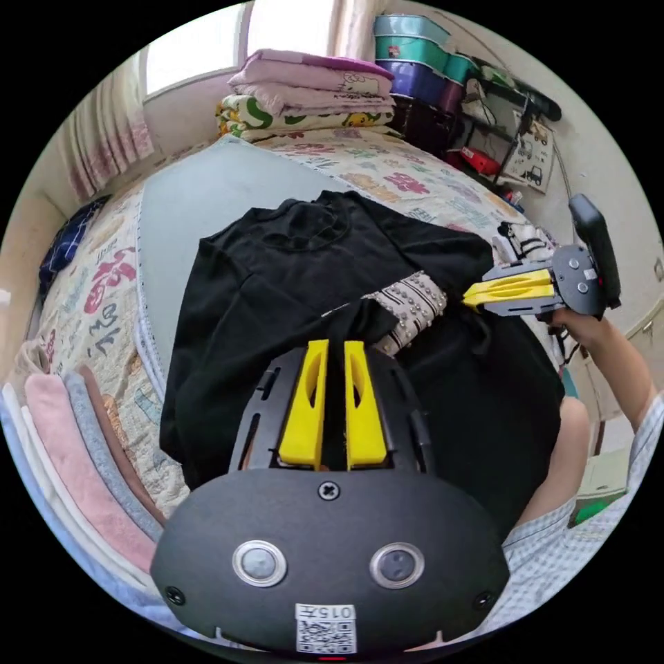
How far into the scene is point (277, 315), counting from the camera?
21 centimeters
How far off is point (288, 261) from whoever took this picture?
25 centimeters
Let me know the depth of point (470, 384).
21 centimeters
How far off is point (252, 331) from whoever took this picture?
20 centimeters
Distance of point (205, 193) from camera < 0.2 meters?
no
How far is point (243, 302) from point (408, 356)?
21 centimeters
